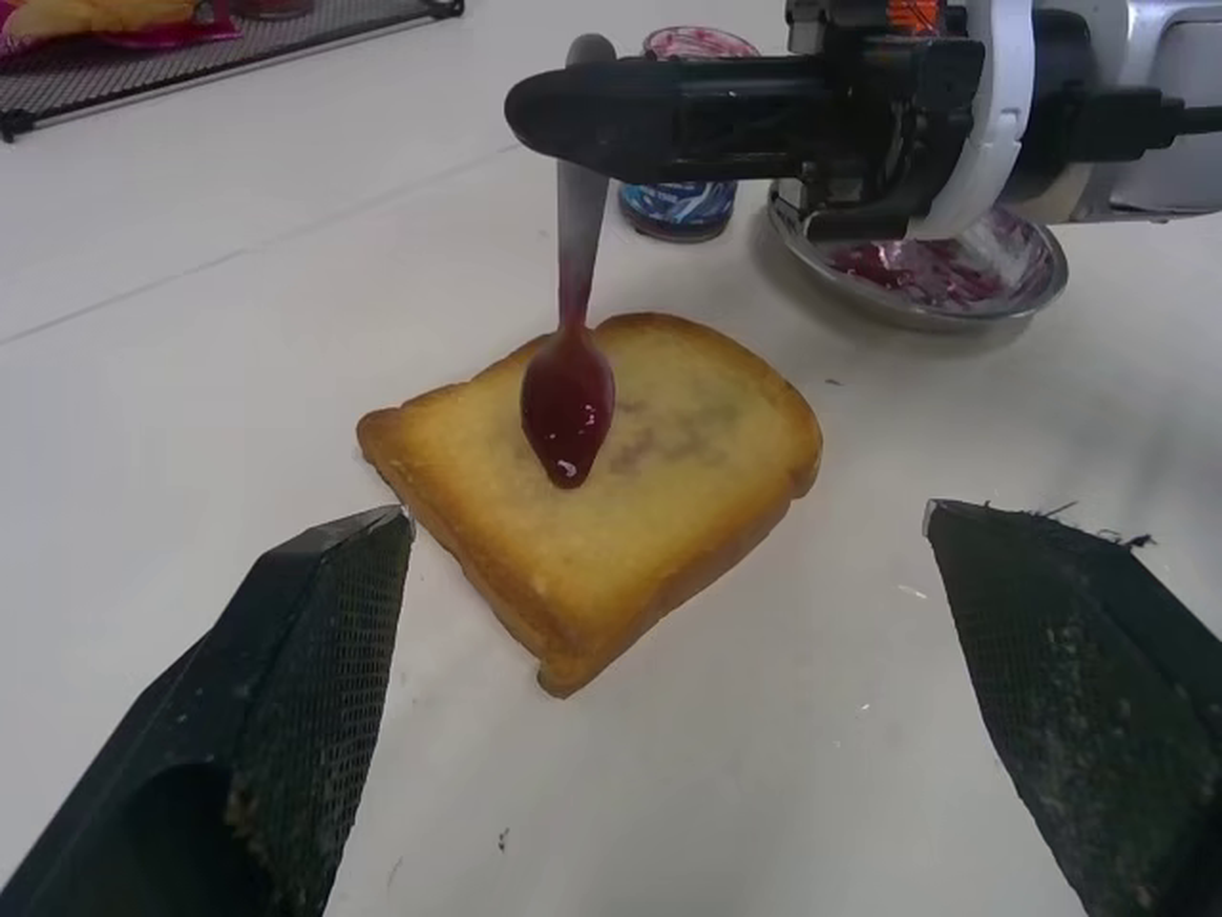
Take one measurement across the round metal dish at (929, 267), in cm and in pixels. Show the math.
True span: about 11.5 cm
Endpoints: (800, 258), (1065, 278)
Span in the image = sqrt((1065 - 800)^2 + (278 - 258)^2) = 266 px
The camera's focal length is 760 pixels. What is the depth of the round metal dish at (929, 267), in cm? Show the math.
Distance = focal length * true span / span in the image = 760 * 11.5 / 266 = 32.9 cm
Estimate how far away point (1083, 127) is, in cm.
17.3
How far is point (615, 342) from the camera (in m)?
0.28
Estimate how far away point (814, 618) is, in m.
0.23
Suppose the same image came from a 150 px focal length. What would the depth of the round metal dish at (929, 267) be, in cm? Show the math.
Distance = focal length * true span / span in the image = 150 * 11.5 / 266 = 6.5 cm
